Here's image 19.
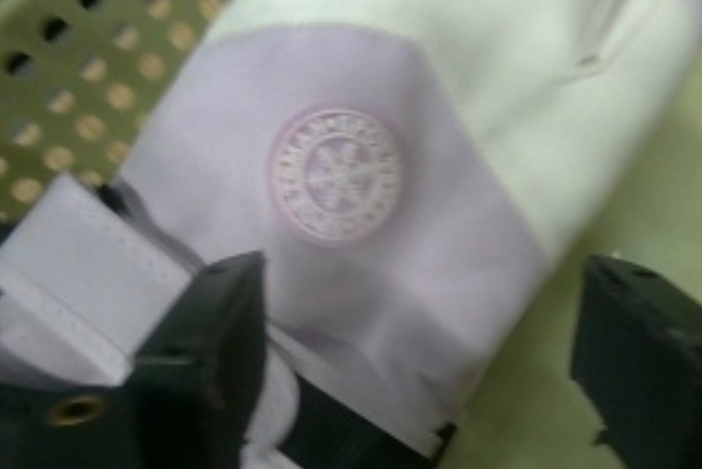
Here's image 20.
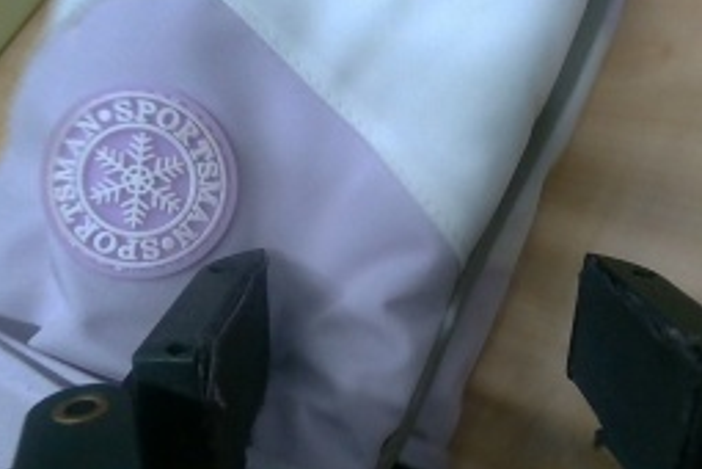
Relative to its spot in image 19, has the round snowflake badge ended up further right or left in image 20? left
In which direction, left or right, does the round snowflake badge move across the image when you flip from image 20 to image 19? right
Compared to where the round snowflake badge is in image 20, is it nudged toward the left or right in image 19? right
